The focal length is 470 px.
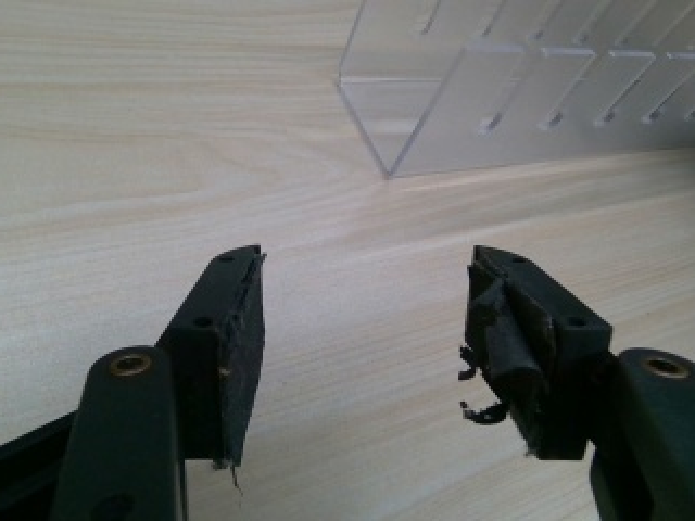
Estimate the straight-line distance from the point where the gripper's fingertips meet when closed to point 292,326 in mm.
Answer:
55

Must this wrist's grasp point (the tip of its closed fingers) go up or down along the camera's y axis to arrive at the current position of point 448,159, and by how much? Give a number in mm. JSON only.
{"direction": "up", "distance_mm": 54}

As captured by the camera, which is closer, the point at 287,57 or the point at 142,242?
the point at 142,242

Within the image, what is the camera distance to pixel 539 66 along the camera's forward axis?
180 mm

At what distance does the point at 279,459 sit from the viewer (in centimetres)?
13.7

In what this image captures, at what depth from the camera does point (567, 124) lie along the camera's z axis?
229mm

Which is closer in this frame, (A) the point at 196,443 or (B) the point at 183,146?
(A) the point at 196,443

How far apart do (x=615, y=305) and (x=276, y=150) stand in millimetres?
167

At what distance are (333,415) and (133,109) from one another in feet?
0.473

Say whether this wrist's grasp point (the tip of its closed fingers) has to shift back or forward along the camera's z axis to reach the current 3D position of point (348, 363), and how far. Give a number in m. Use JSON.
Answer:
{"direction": "forward", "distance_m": 0.047}

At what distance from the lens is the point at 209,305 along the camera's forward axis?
78 mm

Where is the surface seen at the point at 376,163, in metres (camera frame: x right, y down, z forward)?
(0.013, -0.044, 0.216)

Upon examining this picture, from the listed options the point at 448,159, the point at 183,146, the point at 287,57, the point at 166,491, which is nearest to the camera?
the point at 166,491

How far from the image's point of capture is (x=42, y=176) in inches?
6.30

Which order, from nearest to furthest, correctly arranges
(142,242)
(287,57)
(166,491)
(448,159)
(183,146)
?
1. (166,491)
2. (142,242)
3. (183,146)
4. (448,159)
5. (287,57)

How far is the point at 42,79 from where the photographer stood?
0.596 ft

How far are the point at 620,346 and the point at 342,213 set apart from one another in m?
0.131

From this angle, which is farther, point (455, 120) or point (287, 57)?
point (287, 57)

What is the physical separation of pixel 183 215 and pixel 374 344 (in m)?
0.083

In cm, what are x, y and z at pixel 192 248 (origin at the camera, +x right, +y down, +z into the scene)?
(-5.5, -0.4, 16.4)

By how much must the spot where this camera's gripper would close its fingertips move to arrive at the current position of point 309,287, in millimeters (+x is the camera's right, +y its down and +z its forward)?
(-19, 2, 57)

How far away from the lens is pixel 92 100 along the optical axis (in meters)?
0.184

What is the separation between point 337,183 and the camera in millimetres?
202

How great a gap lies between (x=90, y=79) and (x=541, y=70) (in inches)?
7.11

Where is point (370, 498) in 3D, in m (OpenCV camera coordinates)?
(0.007, 0.071, 0.140)

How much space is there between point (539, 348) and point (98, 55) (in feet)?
0.691

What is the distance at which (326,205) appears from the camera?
0.194 metres
